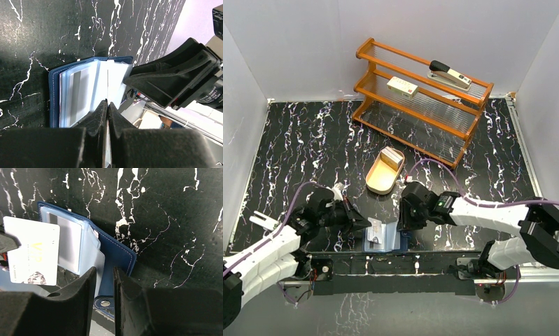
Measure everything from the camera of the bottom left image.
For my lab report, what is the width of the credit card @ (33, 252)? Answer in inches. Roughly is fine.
2 in
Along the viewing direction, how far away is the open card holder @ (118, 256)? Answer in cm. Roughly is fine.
16 cm
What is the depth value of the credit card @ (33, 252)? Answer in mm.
157 mm
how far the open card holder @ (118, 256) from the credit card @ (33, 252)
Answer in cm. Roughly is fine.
10 cm
